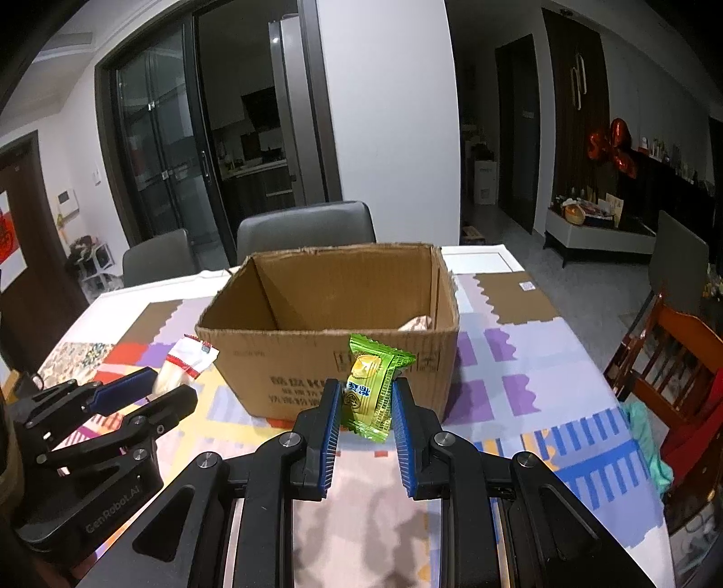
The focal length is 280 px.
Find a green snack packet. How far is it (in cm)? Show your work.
Position in the image: (373, 384)
Endpoints: (352, 431), (384, 344)
Span in the image = sqrt((384 - 352)^2 + (431 - 344)^2) = 93 px
Actual span ≈ 4.2 cm
Depth = focal length * actual span / span in the image = 280 * 4.2 / 93 = 12.6 cm
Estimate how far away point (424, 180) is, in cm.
123.6
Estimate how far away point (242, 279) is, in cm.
31.3
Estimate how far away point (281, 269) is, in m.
0.342
